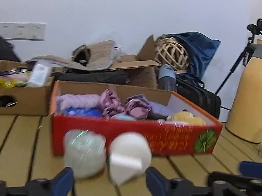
What gripper opening do I need for the pale shiny wrapped ball seen at <84, 155> (millimeters)?

54 mm

Please compute the straight-line distance between the yellow thermos seen at <254, 95> and the red cardboard box seen at <135, 132>. (in millimeters)

403 mm

What's the camera depth reading for the pale shiny wrapped ball seen at <84, 155> (millimeters)?

235 mm

